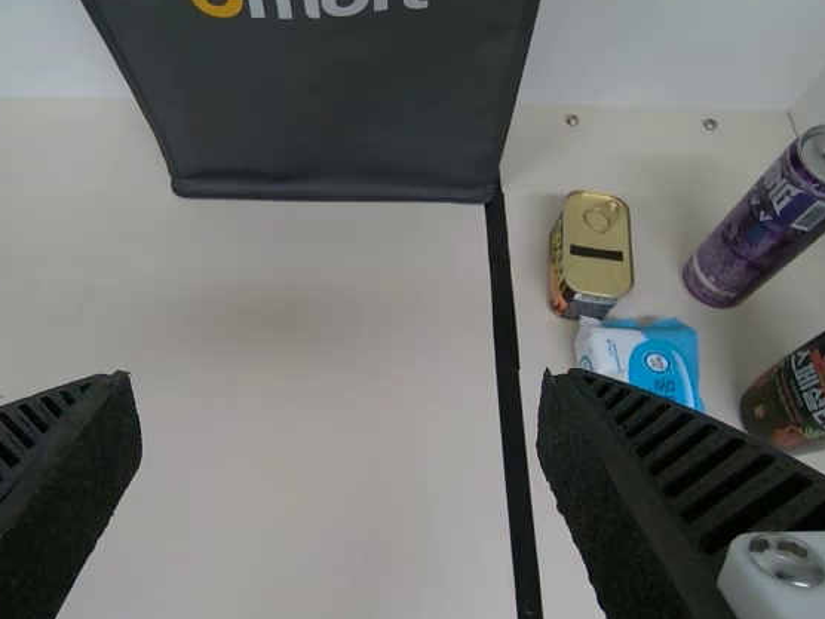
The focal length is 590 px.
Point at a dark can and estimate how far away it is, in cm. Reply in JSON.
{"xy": [800, 405], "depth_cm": 39.5}
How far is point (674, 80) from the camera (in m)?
0.58
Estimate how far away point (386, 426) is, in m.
0.45
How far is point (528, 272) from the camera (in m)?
0.52
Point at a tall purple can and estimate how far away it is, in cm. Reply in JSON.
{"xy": [803, 193], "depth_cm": 38.1}
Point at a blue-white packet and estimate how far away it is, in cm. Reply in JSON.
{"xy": [652, 357], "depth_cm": 42.3}
